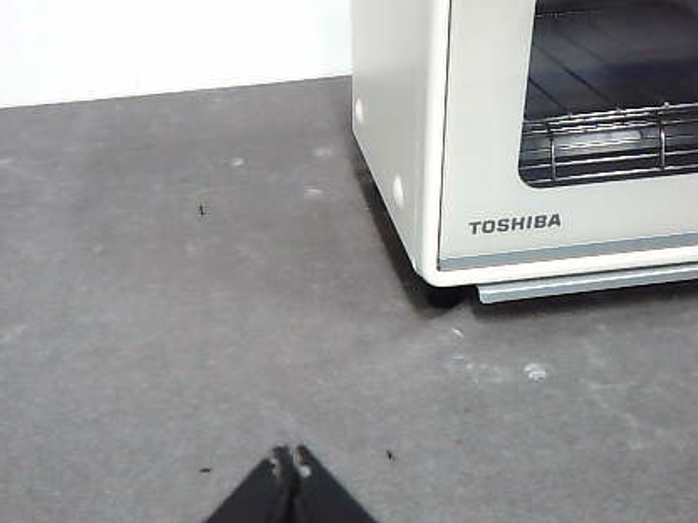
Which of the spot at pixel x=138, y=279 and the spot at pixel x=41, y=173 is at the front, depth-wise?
spot at pixel x=138, y=279
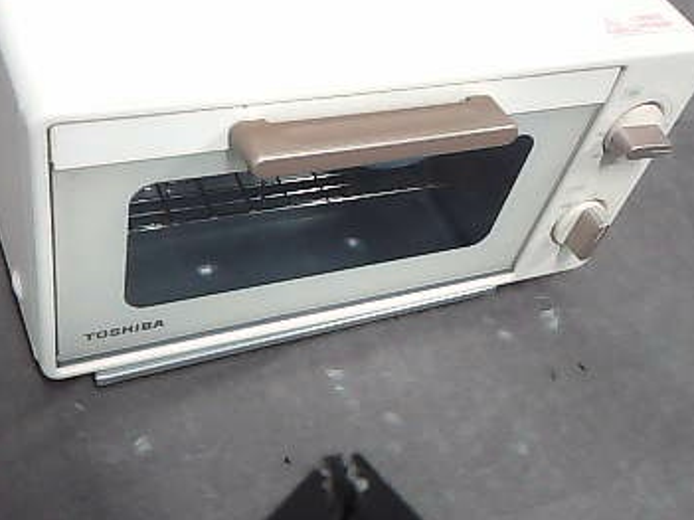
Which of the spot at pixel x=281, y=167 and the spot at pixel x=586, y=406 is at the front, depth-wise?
spot at pixel x=281, y=167
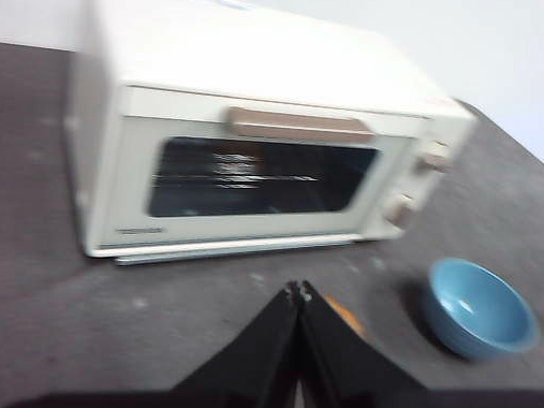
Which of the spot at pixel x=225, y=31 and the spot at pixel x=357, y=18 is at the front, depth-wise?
spot at pixel x=225, y=31
